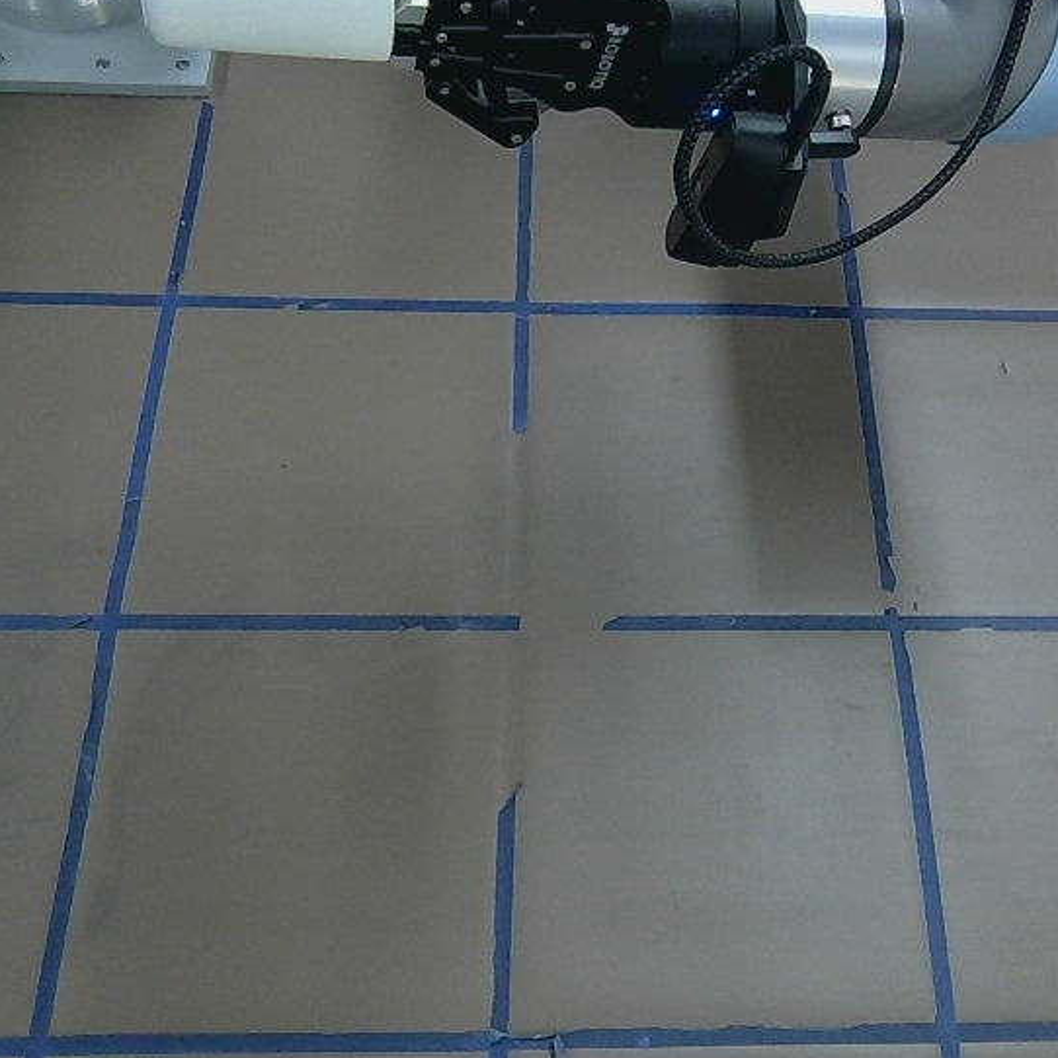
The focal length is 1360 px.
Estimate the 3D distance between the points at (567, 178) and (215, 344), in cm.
28.6
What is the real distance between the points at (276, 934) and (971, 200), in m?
0.704
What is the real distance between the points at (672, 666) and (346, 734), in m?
0.201
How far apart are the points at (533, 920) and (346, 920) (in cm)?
10.5
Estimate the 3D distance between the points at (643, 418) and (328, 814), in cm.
32.6
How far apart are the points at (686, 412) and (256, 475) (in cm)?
29.1
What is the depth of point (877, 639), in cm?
85.9
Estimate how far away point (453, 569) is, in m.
0.867
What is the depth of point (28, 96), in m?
1.041
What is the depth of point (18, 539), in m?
0.864
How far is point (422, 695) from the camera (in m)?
0.826
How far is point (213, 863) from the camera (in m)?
0.771
